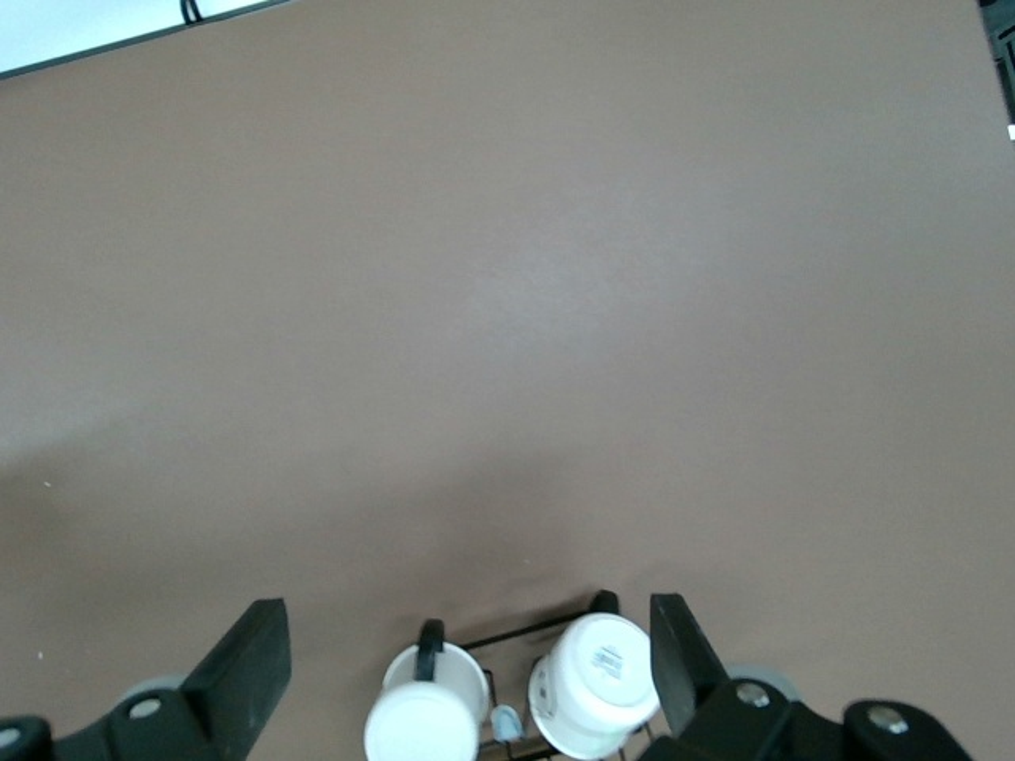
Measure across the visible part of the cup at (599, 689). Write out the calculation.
Physical span ≈ 8.2 cm
Edges: (556, 646), (636, 726)
Span in pixels = √((636 - 556)² + (726 - 646)²) = 113 px
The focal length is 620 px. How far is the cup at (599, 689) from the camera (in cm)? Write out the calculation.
Distance from the camera = focal length · physical span / span in pixels = 620 · 8.2 / 113 = 45.0 cm
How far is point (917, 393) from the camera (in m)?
0.61
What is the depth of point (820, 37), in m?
0.60
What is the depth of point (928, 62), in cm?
60.2
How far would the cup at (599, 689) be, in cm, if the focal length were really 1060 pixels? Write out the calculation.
Distance from the camera = focal length · physical span / span in pixels = 1060 · 8.2 / 113 = 76.9 cm
